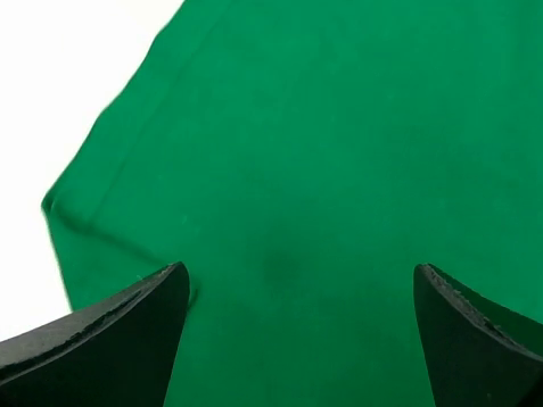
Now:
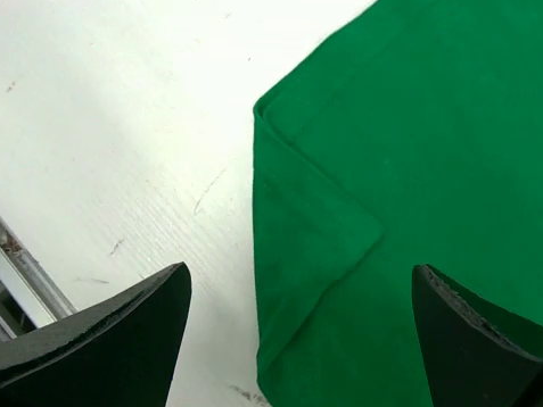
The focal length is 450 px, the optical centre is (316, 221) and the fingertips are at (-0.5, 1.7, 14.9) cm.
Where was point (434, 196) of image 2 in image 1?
[238, 239]
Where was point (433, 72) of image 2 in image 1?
[207, 122]
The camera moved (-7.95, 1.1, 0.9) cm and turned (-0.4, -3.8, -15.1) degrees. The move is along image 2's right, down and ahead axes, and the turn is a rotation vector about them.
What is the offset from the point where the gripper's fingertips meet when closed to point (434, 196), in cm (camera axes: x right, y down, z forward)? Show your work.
In image 1: (238, 239)
Lens distortion: small
Corrected for the turn = (238, 239) rotated by (0.4, 3.8, 15.1) degrees = (267, 219)
Shift in x = 267 − 434 = -167 px
Pixels from centre = 267 − 316 = -49 px
Depth = (focal length × move right − pixels from centre × move ahead) ÷ shift = (450 × (-7.95) − (-49) × 0.9) ÷ (-167) = (-3577.5 − (-44.1)) ÷ (-167) = -3533.4 ÷ (-167) = 21.2 cm
Right of the camera = (x − centre x) × depth ÷ focal length = (434 − 316) × 21.2 ÷ 450 = 5.6 cm
Down from the camera = (y − centre y) × depth ÷ focal length = (196 − 221) × 21.2 ÷ 450 = -1.2 cm
From the fingertips = (right, down, depth) − fingertips = (5.6, -1.2, 21.2) − (-0.5, 1.7, 14.9) = (6.1, -2.9, 6.3) cm
Between the fingers? no
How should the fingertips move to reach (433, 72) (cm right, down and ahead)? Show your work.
In image 1: (207, 122)
Lens distortion: small
Corrected for the turn = (207, 122) rotated by (0.4, 3.8, 15.1) degrees = (267, 99)
Shift in x = 267 − 433 = -166 px
Pixels from centre = 267 − 316 = -49 px
Depth = (focal length × move right − pixels from centre × move ahead) ÷ shift = (450 × (-7.95) − (-49) × 0.9) ÷ (-166) = (-3577.5 − (-44.1)) ÷ (-166) = -3533.4 ÷ (-166) = 21.3 cm
Right of the camera = (x − centre x) × depth ÷ focal length = (433 − 316) × 21.3 ÷ 450 = 5.5 cm
Down from the camera = (y − centre y) × depth ÷ focal length = (72 − 221) × 21.3 ÷ 450 = -7.1 cm
From the fingertips = (right, down, depth) − fingertips = (5.5, -7.1, 21.3) − (-0.5, 1.7, 14.9) = (6.0, -8.8, 6.4) cm
Between the fingers? no
